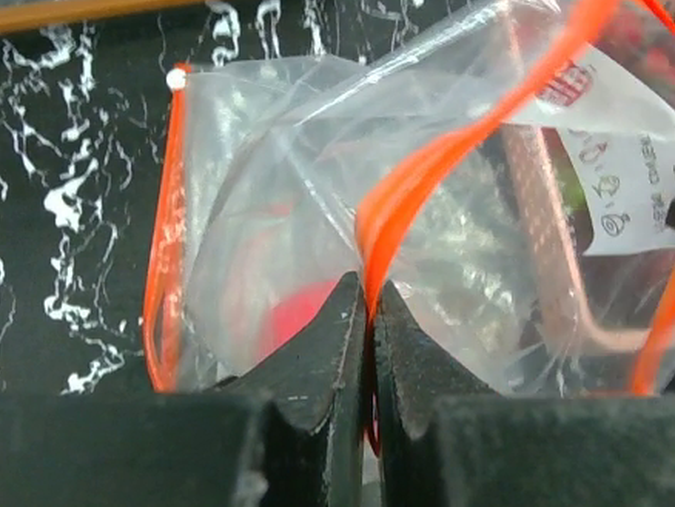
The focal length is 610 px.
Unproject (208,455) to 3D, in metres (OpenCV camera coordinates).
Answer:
(-0.007, 0.011, 0.033)

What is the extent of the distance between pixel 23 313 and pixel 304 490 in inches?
16.31

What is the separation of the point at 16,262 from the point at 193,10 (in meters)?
0.25

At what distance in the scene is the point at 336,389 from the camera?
81 millimetres

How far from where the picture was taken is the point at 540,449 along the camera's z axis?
0.03 m

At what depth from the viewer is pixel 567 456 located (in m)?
0.03

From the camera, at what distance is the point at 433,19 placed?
1.712ft

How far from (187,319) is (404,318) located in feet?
1.05

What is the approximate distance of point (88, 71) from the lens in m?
0.49

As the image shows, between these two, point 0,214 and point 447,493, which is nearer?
point 447,493

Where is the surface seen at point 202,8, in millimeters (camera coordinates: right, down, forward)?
(-117, -213, 520)

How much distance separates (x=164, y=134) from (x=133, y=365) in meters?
0.18

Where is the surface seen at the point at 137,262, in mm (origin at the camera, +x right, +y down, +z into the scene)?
(-137, 6, 429)

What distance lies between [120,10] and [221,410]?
534mm

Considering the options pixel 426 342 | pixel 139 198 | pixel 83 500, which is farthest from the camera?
pixel 139 198

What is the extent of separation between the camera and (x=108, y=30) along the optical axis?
0.51 m

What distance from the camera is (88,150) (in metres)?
0.46

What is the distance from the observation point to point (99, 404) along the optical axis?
35 mm

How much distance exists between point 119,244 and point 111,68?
15.8 centimetres

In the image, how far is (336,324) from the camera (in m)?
0.11

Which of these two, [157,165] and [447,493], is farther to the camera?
[157,165]

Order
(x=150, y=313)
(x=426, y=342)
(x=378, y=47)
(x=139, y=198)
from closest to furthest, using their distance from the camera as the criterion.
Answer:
(x=426, y=342), (x=150, y=313), (x=139, y=198), (x=378, y=47)

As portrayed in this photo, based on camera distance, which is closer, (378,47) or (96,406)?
(96,406)
